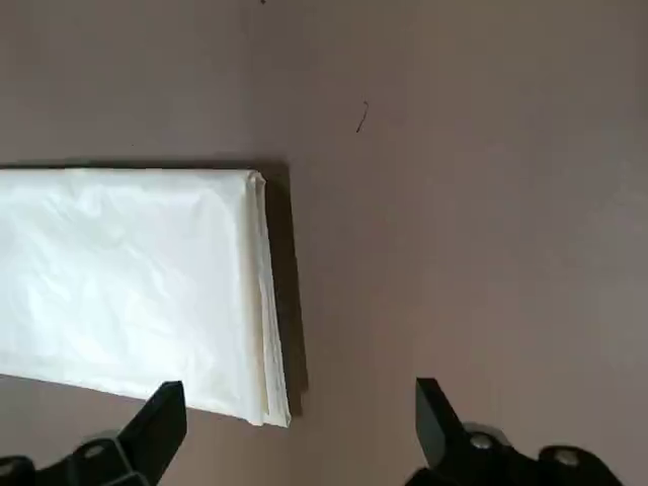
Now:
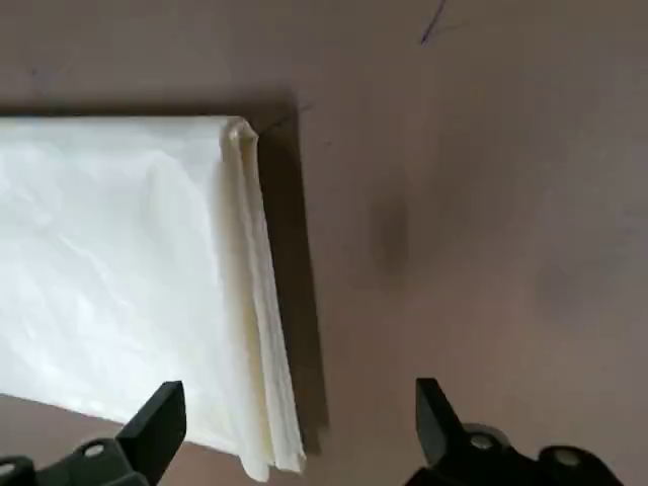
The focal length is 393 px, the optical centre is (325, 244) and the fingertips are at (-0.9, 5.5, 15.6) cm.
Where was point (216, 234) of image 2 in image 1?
[238, 242]
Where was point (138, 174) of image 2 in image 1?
[189, 204]
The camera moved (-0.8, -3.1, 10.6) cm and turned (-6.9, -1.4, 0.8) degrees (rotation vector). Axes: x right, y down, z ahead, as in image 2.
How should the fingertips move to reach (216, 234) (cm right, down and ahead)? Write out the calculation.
In image 1: (238, 242)
Lens distortion: small
With the camera's turn undone = (238, 242) rotated by (6.9, 1.4, -0.8) degrees = (247, 196)
Parallax in y = 196 − 234 = -38 px
Pixels from centre = 196 − 244 = -48 px
Depth = (focal length × move down − pixels from centre × move ahead) ÷ parallax = (393 × (-3.1) − (-48) × 10.6) ÷ (-38) = (-1218.3 − (-508.8)) ÷ (-38) = -709.5 ÷ (-38) = 18.7 cm
Right of the camera = (x − centre x) × depth ÷ focal length = (216 − 325) × 18.7 ÷ 393 = -5.2 cm
Down from the camera = (y − centre y) × depth ÷ focal length = (234 − 244) × 18.7 ÷ 393 = -0.5 cm
Offset = (right, down, depth) − fingertips = (-5.2, -0.5, 18.7) − (-0.9, 5.5, 15.6) = (-4.3, -6.0, 3.1) cm
Between the fingers? no
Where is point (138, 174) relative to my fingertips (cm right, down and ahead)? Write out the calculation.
In image 1: (189, 204)
Lens distortion: small
With the camera's turn undone = (189, 204) rotated by (6.9, 1.4, -0.8) degrees = (196, 158)
Parallax in x = 196 − 138 = 58 px
Pixels from centre = 196 − 325 = -129 px
Depth = (focal length × move right − pixels from centre × move ahead) ÷ parallax = (393 × (-0.8) − (-129) × 10.6) ÷ 58 = (-314.4 − (-1367.4)) ÷ 58 = 1053 ÷ 58 = 18.2 cm
Right of the camera = (x − centre x) × depth ÷ focal length = (138 − 325) × 18.2 ÷ 393 = -8.7 cm
Down from the camera = (y − centre y) × depth ÷ focal length = (174 − 244) × 18.2 ÷ 393 = -3.2 cm
Offset = (right, down, depth) − fingertips = (-8.7, -3.2, 18.2) − (-0.9, 5.5, 15.6) = (-7.8, -8.7, 2.6) cm
Between the fingers? no
